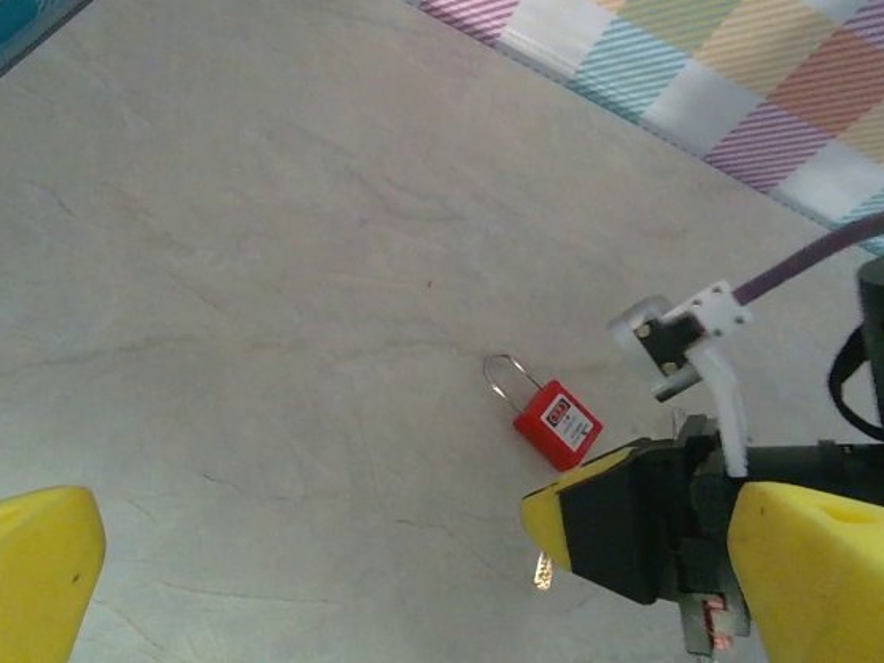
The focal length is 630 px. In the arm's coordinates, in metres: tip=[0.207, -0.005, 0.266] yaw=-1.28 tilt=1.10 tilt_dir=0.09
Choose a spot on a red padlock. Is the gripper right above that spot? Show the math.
Red padlock: pixel (555, 423)
Where the gripper would land: (208, 652)
Offset right in the picture ≈ 0.189 m
Offset up in the picture ≈ 0.129 m
Picture right, in the arm's axes = (cos(yaw), sin(yaw)) = (cos(-1.28), sin(-1.28)) = (0.287, -0.958)
Picture up, in the arm's axes = (-sin(yaw), cos(yaw)) = (0.958, 0.287)
Move = offset right × picture right + offset up × picture up = 0.189 × (0.287, -0.958) + 0.129 × (0.958, 0.287) = (0.178, -0.144) m
Target = tip + move = (0.207, -0.005) + (0.178, -0.144) = (0.385, -0.149) m
Distance to move = √(0.178² + (-0.144)²) = 0.229 m
Lined up (within 0.02 m)? 0.229 ≥ 0.02, so no
